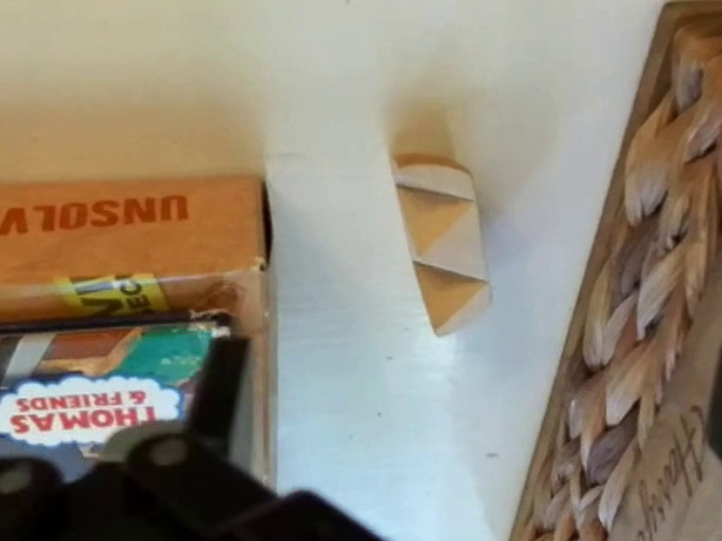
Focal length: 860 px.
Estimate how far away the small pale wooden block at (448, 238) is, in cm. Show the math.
Real size ~ 2.3 cm
Endpoints: (410, 248), (479, 232)
Size in the image = sqrt((479 - 410)**2 + (248 - 232)**2) = 71 px
Distance = focal length * real size / size in the image = 860 * 2.3 / 71 = 27.9 cm
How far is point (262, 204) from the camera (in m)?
0.276
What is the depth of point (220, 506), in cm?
10.1
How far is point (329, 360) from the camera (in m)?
0.345
